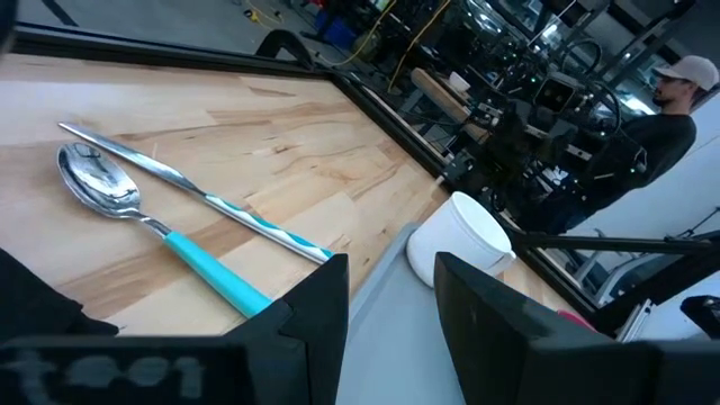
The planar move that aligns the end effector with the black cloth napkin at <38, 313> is 6 inches left and 2 inches down.
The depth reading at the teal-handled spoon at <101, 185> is 9 inches.
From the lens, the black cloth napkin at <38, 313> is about 7 inches away.
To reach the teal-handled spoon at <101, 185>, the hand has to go left.
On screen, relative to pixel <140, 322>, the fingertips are higher.
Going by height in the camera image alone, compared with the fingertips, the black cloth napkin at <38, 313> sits lower.
